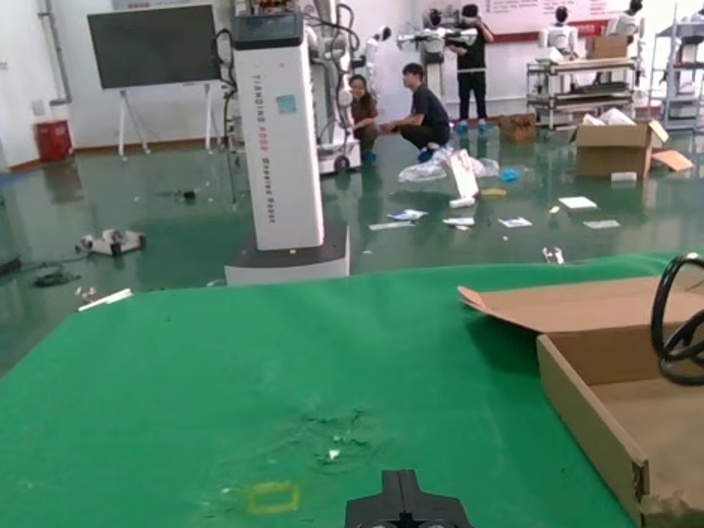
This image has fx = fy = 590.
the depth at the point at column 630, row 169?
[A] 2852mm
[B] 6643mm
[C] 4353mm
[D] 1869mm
C

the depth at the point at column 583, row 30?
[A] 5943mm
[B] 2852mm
A

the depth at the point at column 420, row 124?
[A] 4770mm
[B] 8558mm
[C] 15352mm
A

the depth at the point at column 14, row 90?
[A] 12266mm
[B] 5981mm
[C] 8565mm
B

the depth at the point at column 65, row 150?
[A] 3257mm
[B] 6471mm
B

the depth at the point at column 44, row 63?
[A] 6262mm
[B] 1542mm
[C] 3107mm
A

